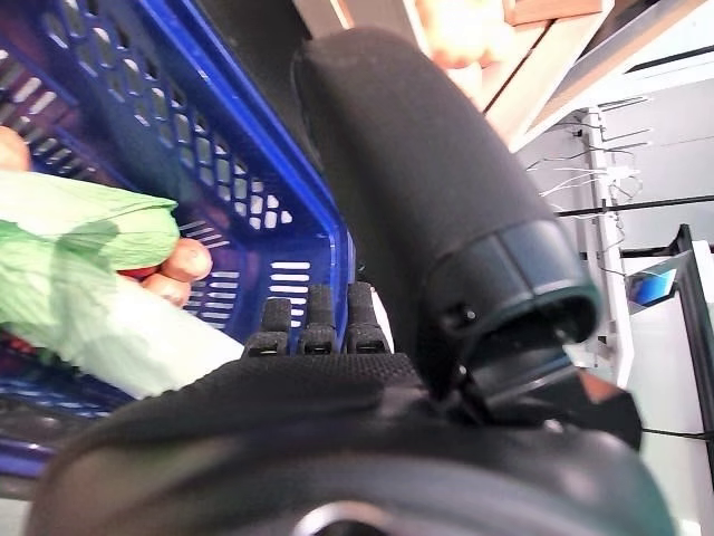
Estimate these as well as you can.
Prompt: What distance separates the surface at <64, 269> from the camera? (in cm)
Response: 26.0 cm

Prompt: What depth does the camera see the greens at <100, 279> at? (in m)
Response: 0.267 m

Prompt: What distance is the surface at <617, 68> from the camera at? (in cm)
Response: 45.2 cm

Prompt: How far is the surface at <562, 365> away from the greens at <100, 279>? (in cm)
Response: 31.3 cm

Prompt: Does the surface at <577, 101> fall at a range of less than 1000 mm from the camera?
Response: yep

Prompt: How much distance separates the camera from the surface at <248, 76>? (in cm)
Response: 30.1 cm

